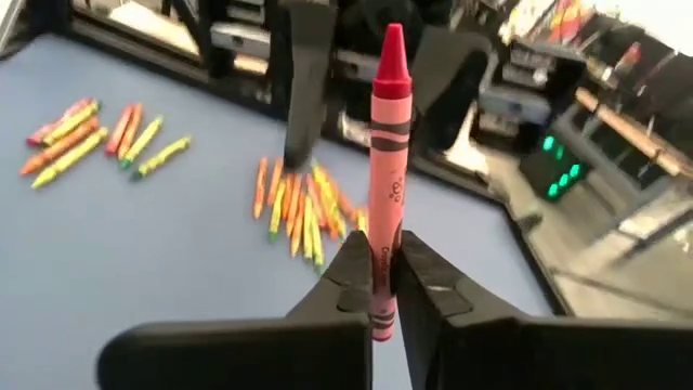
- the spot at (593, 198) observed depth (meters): 3.17
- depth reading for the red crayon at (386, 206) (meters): 0.09
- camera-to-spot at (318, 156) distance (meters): 0.50
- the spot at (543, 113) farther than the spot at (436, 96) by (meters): 0.03
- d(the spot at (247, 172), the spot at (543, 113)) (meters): 0.32
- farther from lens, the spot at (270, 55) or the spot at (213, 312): spot at (213, 312)
